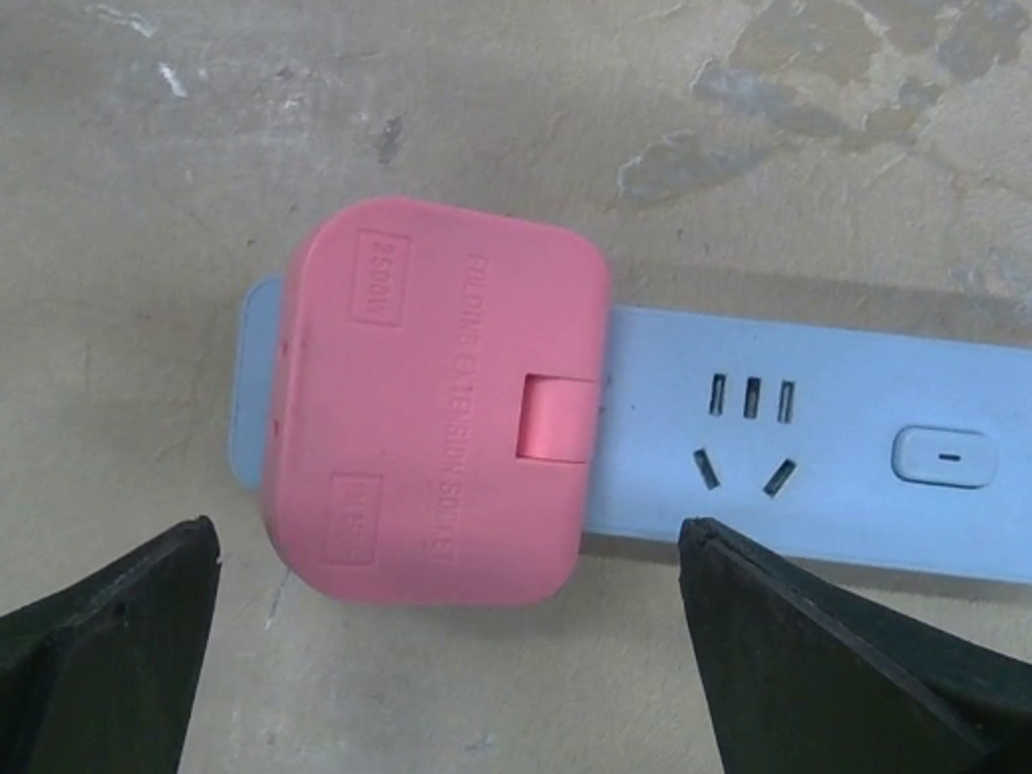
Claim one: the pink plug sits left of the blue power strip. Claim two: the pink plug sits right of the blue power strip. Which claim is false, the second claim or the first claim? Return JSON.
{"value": "the second claim"}
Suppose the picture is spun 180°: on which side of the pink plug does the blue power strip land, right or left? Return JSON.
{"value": "left"}
